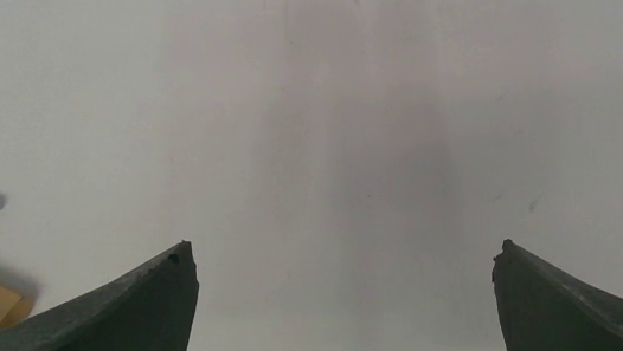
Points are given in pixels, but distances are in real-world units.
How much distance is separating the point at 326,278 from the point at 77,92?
184 mm

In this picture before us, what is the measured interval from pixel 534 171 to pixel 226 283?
16.1 cm

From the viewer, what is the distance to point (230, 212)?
0.861ft

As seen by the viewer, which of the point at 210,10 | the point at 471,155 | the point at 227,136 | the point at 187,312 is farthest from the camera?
the point at 210,10

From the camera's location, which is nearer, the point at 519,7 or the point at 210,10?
the point at 519,7

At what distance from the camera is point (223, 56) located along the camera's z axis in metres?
0.305

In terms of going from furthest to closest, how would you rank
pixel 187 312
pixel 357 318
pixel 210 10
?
pixel 210 10 > pixel 357 318 > pixel 187 312

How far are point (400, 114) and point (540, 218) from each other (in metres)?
0.089

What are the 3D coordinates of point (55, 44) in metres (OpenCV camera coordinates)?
(-0.156, -0.080, 0.326)

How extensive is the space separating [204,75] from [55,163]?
0.094m

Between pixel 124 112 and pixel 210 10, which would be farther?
pixel 210 10

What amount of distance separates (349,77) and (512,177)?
0.104 m

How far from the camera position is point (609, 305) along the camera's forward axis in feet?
0.306

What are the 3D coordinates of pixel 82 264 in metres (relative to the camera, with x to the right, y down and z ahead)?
(-0.114, 0.045, 0.262)

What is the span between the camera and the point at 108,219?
0.888 feet

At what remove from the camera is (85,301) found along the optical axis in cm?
10.3

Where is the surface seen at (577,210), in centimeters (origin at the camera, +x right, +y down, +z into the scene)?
(12.9, 1.7, 23.6)

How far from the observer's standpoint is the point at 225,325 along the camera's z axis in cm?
23.9

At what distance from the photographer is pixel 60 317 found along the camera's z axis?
9.4 cm

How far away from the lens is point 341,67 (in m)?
0.290

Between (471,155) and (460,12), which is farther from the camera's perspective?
(460,12)

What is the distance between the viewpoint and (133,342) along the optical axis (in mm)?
105
